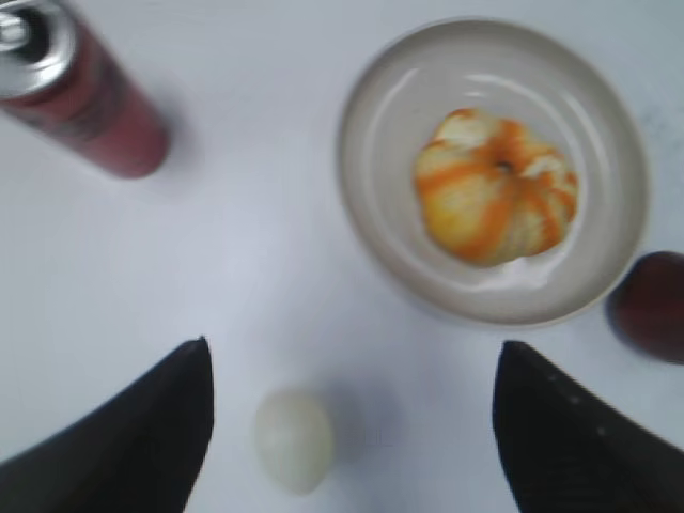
The surface at (x=492, y=109) appears at a camera distance of 35.2 cm.
The distance between the camera and the plate at (x=369, y=160) comes out to 34.9 cm.
From the camera, the surface at (x=30, y=283) is more distant than the surface at (x=122, y=117) by 5.6 cm.
